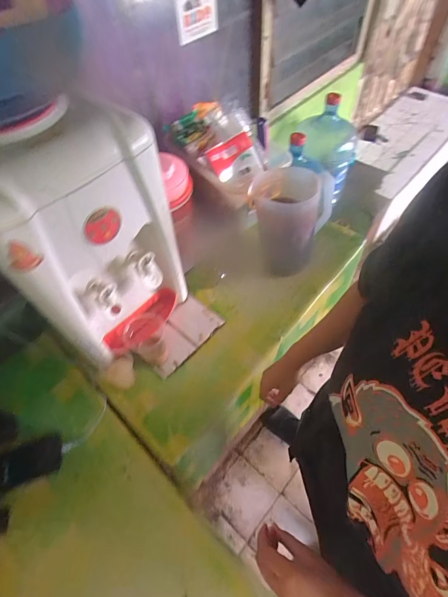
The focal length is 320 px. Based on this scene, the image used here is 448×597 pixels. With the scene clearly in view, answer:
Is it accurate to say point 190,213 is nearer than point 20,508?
No

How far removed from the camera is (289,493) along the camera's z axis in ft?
4.002

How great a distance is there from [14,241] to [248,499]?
3.972 feet

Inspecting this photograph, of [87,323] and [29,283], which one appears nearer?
[29,283]

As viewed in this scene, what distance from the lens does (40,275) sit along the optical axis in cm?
48.6

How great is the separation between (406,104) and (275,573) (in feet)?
7.994

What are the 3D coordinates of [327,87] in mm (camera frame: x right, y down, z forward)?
(448, -915, 1395)

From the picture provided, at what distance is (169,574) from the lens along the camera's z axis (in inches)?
21.93

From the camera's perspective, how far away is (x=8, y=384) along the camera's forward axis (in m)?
0.699

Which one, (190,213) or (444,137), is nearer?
(190,213)

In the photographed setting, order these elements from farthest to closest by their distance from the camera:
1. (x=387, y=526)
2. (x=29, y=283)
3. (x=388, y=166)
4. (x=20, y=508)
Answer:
(x=388, y=166), (x=20, y=508), (x=29, y=283), (x=387, y=526)

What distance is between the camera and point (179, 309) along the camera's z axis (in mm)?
857

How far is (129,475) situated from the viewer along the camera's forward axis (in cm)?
63.1

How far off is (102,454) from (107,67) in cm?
112.7

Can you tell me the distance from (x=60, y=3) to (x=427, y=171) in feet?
6.258

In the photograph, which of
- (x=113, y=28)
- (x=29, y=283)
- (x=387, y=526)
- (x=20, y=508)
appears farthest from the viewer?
(x=113, y=28)

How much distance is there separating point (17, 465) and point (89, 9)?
3.601ft

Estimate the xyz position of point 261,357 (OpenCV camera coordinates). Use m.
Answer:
(0.093, 0.145, 0.795)

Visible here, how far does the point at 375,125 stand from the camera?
5.736 ft

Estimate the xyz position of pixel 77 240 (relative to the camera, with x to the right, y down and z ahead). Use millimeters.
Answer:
(-228, -90, 500)

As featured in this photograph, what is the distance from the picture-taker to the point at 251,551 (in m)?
1.126

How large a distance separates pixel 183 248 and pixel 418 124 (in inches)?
73.62

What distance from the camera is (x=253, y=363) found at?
792mm
